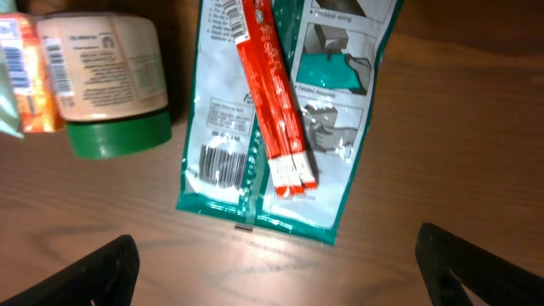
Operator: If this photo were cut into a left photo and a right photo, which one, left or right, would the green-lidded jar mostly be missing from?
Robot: Right.
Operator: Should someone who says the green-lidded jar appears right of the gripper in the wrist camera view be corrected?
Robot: Yes.
